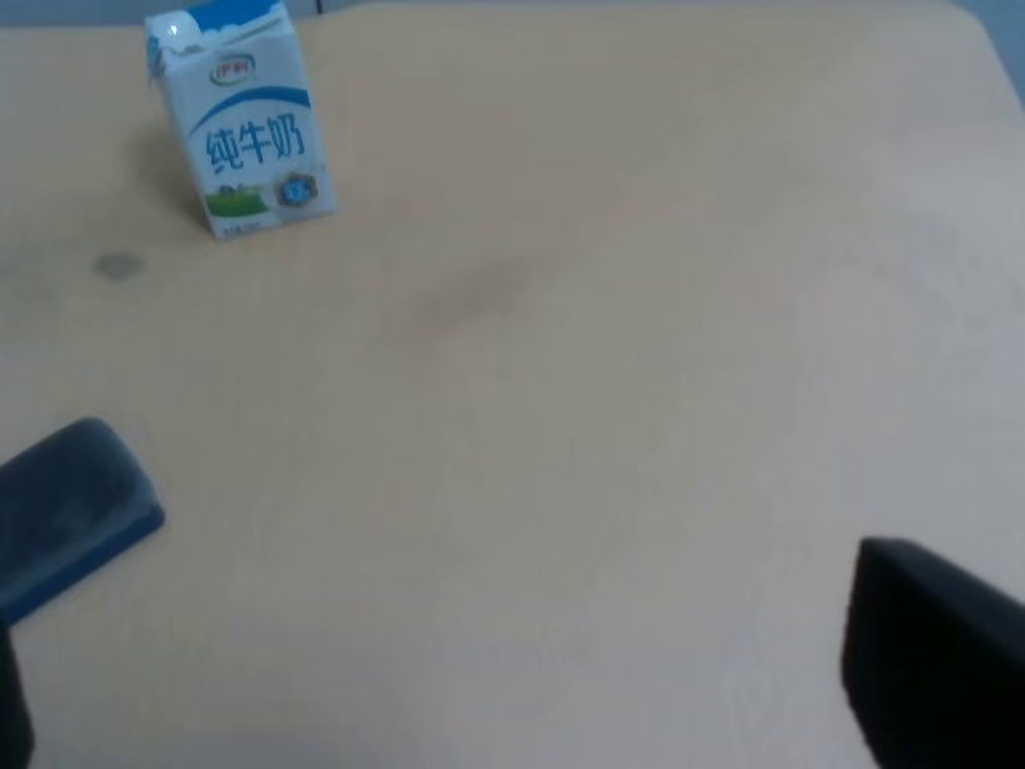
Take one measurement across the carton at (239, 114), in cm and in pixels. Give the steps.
True span ≈ 6.4 cm
Edge pixels: (178, 130), (312, 96)
Apparent span = √((312 − 178)² + (130 − 96)²) = 138 px
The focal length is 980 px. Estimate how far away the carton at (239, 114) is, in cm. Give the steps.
Distance = focal length × true span ÷ apparent span = 980 × 6.4 ÷ 138 = 45.4 cm
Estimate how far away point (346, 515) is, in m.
0.419
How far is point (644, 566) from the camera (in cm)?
40.5
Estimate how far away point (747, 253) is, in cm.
50.9
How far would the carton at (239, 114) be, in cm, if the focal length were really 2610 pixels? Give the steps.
Distance = focal length × true span ÷ apparent span = 2610 × 6.4 ÷ 138 = 121.0 cm
